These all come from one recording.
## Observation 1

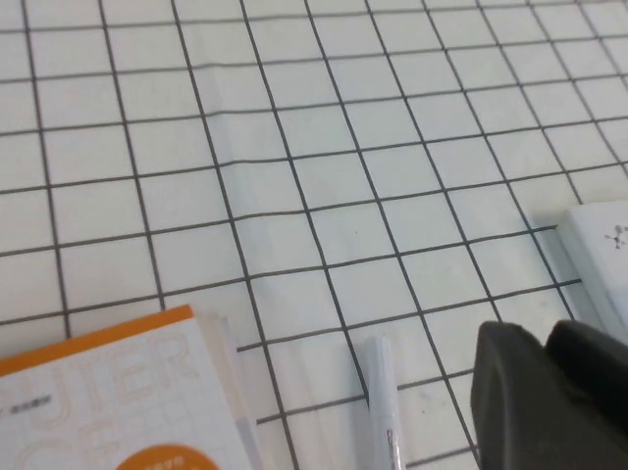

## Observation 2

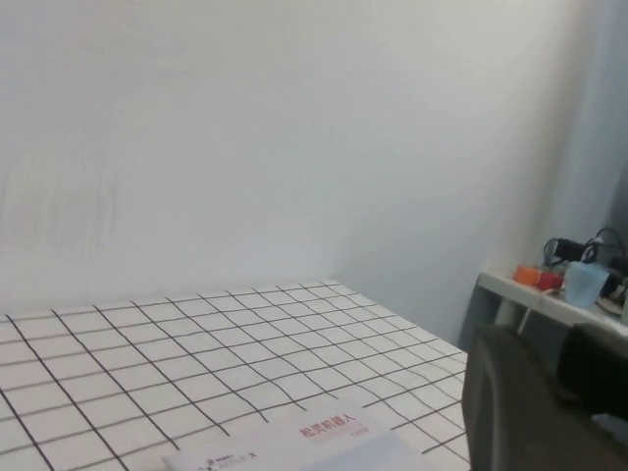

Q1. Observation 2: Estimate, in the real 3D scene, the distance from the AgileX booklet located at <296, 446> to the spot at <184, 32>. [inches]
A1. approximately 18.5 inches

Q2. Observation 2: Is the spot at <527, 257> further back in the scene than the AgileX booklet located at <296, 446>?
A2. yep

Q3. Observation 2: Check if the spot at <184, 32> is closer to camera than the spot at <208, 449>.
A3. nope

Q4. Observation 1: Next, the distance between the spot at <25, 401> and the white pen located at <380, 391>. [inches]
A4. approximately 6.9 inches

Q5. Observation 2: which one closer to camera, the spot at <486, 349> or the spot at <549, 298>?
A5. the spot at <486, 349>

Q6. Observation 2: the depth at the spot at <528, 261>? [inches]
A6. approximately 56.5 inches

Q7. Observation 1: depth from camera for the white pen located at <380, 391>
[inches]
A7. approximately 12.8 inches

